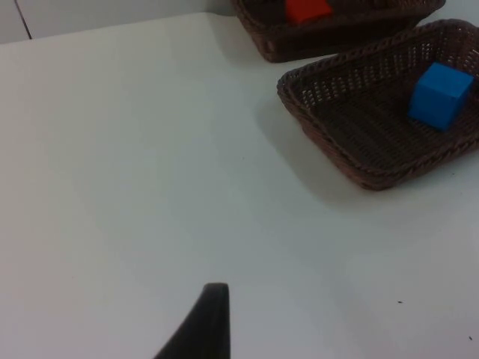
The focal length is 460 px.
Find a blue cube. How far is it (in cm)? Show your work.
Pixel: (441, 91)
Edge pixels: (428, 124), (450, 68)
Apparent size = sqrt((450 - 428)**2 + (124 - 68)**2) = 60 px
True size ~ 6.9 cm
Distance = focal length * true size / apparent size = 460 * 6.9 / 60 = 52.9 cm
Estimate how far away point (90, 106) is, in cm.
59.9
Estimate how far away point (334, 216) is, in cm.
48.4
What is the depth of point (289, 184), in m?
0.51
